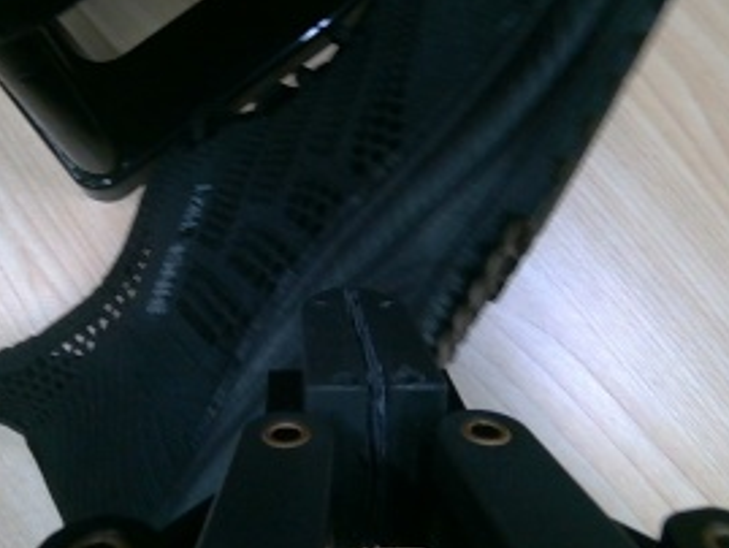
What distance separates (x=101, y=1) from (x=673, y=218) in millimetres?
230

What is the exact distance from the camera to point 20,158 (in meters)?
0.20

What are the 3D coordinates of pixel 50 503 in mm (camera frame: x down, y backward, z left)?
(76, -182, 104)

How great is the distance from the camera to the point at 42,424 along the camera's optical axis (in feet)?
0.59

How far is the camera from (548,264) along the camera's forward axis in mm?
221

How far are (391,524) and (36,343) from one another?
0.16 metres

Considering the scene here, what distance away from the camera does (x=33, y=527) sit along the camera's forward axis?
180mm

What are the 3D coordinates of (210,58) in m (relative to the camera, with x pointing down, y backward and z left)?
(-0.078, -0.210, 0.056)

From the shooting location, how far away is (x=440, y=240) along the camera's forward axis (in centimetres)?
13.4

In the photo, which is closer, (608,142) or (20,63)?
(20,63)

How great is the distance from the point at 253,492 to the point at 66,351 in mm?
153

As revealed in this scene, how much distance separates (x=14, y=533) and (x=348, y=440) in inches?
6.45

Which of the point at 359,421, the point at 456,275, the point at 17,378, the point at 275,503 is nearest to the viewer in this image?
the point at 275,503

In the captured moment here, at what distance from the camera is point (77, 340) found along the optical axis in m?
0.18

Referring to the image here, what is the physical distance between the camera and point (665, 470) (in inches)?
8.31

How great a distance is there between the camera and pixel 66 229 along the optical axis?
0.20m

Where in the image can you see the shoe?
(378, 145)

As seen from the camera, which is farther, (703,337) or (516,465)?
(703,337)
